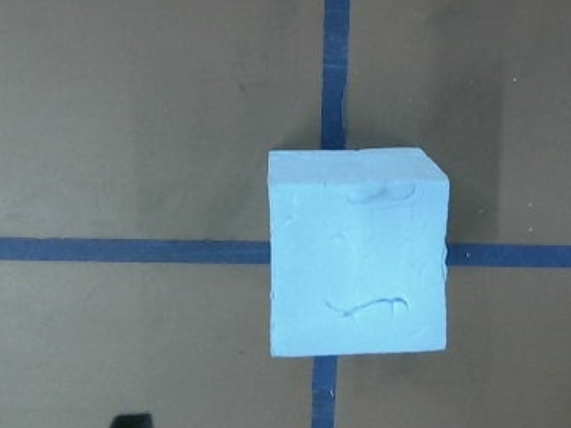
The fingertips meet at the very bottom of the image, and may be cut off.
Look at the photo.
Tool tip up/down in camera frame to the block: up
